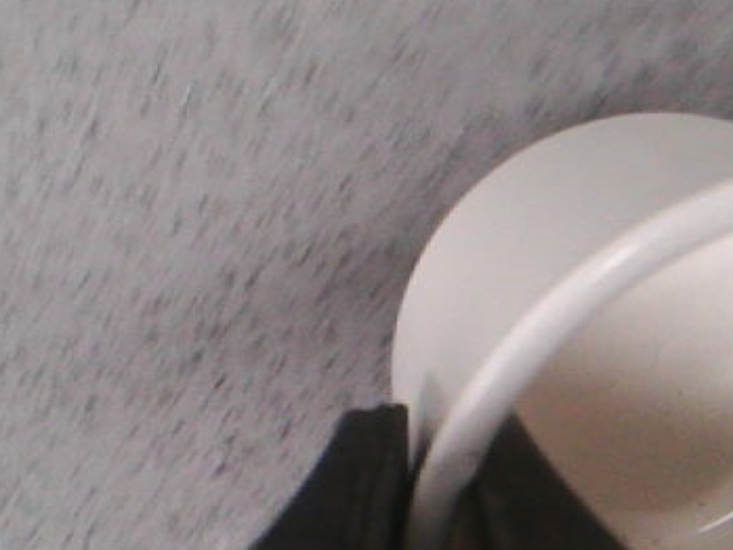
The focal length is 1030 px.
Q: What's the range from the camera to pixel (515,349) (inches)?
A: 3.7 inches
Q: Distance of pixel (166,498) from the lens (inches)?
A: 11.0 inches
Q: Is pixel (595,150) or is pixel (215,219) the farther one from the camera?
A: pixel (215,219)
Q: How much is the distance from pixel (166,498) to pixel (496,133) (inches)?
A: 5.1 inches
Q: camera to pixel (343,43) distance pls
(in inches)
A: 10.6 inches
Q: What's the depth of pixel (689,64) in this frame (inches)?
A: 9.8 inches
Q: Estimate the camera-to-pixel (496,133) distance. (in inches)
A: 10.2 inches
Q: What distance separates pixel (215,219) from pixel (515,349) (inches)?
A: 7.6 inches
